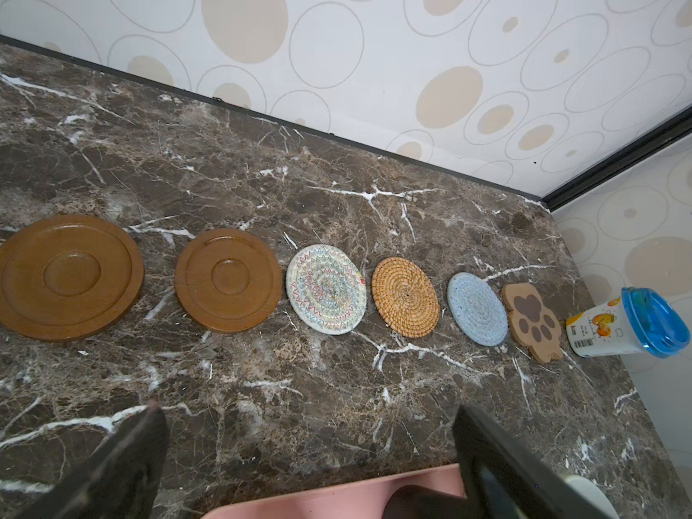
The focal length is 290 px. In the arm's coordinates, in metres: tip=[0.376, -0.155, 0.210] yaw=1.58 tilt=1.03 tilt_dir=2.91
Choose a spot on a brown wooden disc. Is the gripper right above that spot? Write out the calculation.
Brown wooden disc: pixel (62, 280)
Where the gripper would land: (223, 436)
Offset right in the picture ≈ -0.151 m
Offset up in the picture ≈ 0.109 m
Picture right, in the arm's axes = (cos(yaw), sin(yaw)) = (cos(1.58), sin(1.58)) = (-0.009, 1.000)
Picture up, in the arm's axes = (-sin(yaw), cos(yaw)) = (-1.000, -0.009)
Move = offset right × picture right + offset up × picture up = -0.151 × (-0.009, 1.000) + 0.109 × (-1.000, -0.009) = (-0.108, -0.152) m
Goal = tip + move = (0.376, -0.155) + (-0.108, -0.152) = (0.268, -0.307) m
Length of the move = √((-0.108)² + (-0.152)²) = 0.186 m
Lined up (within 0.02 m)? 0.186 ≥ 0.02, so no
